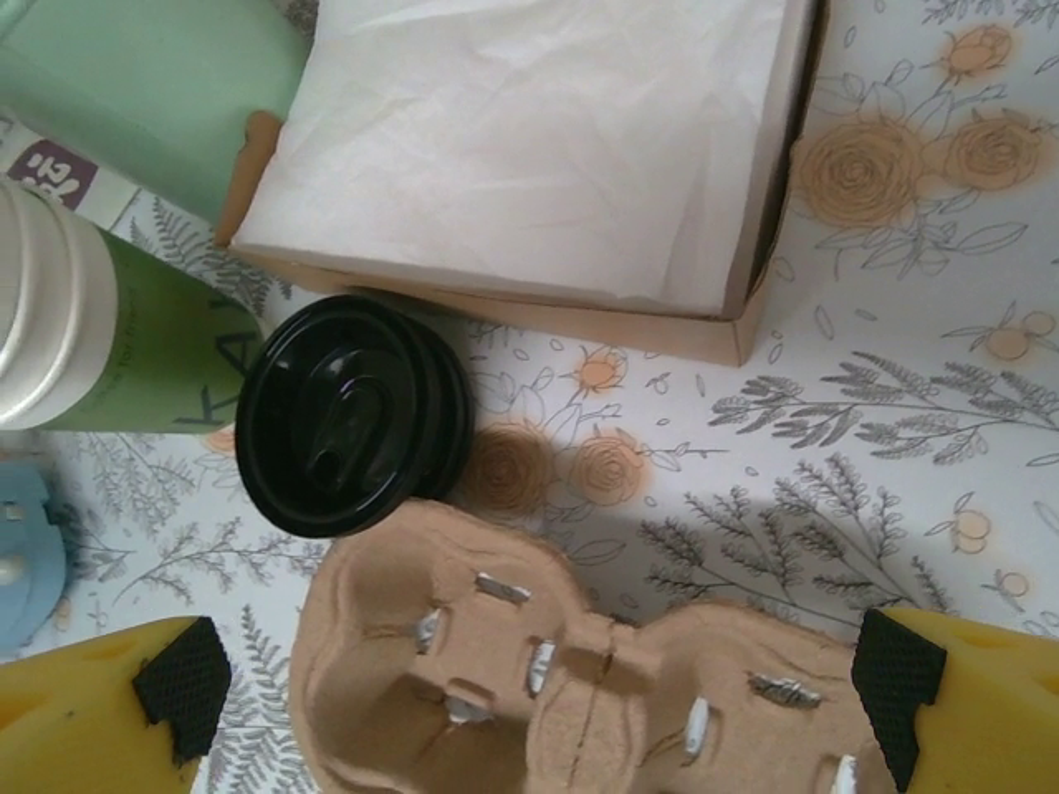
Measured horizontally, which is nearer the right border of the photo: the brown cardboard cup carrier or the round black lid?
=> the brown cardboard cup carrier
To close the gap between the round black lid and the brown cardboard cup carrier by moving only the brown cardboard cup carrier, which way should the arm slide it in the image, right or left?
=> left
